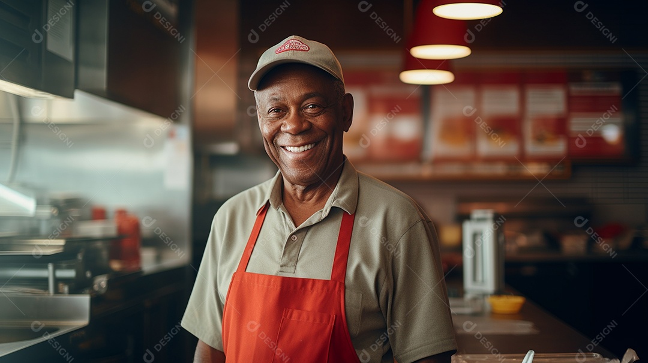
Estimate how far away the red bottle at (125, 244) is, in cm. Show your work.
Opposite edges: (126, 210), (125, 271)
Actual size: about 37.2 cm
Size in the image = sqrt((126 - 125)^2 + (271 - 210)^2) = 61 px
Focal length: about 570 px
Depth = focal length * actual size / size in the image = 570 * 37.2 / 61 = 347.6 cm
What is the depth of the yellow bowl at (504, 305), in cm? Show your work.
Opposite edges: (487, 300), (525, 300)
Actual size: about 17.5 cm
Size in the image = 525 - 487 = 38 px
Depth = focal length * actual size / size in the image = 570 * 17.5 / 38 = 262.5 cm
